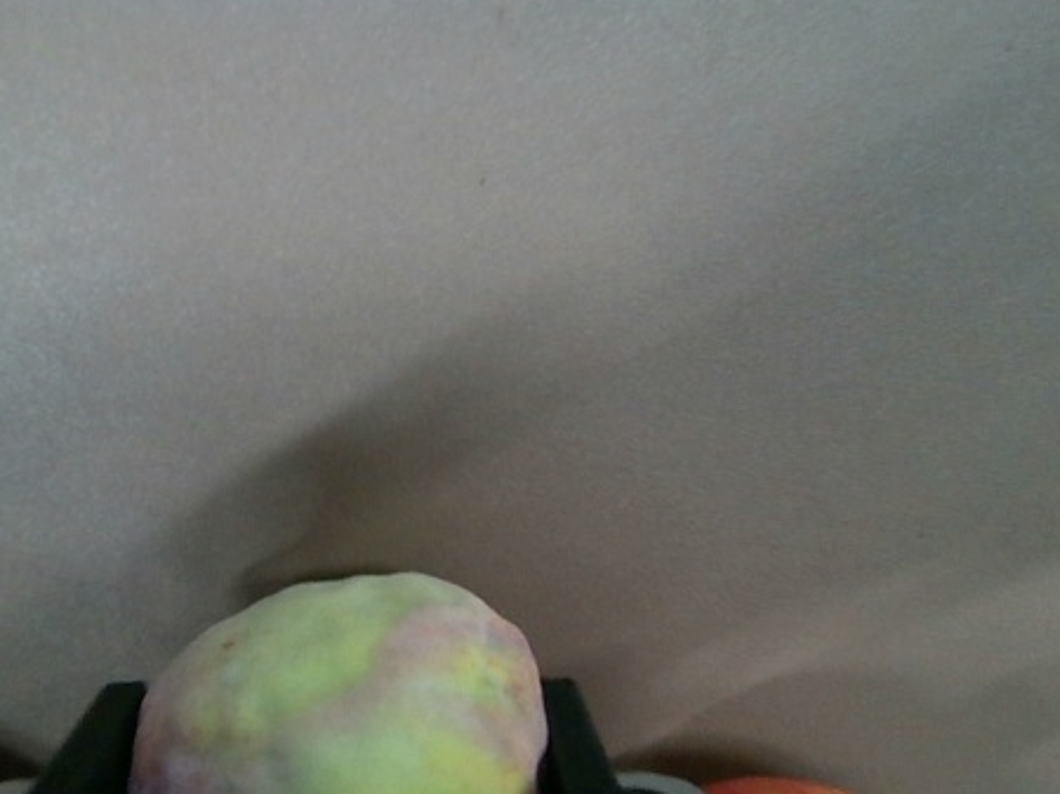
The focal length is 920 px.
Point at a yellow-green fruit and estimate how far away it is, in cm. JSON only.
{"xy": [340, 745], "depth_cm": 11.6}
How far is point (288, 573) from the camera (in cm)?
17.2
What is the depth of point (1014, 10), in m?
0.14
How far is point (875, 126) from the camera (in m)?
0.15
